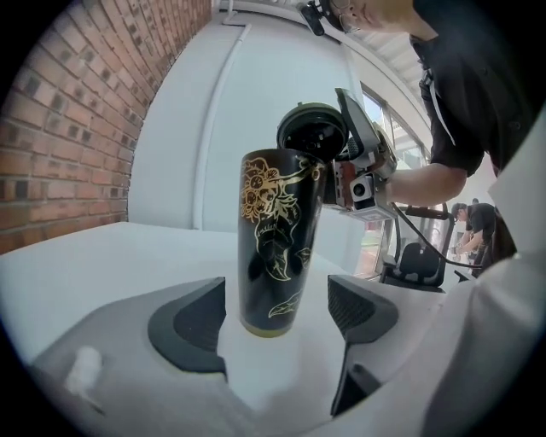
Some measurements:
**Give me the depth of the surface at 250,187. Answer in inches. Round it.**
roughly 4 inches

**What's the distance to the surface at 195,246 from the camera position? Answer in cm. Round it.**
roughly 34 centimetres

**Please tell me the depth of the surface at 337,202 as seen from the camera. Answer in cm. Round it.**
roughly 18 centimetres

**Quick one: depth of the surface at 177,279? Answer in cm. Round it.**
roughly 18 centimetres

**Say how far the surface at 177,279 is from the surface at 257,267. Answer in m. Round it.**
roughly 0.18 metres

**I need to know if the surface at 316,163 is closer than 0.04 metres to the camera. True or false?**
false

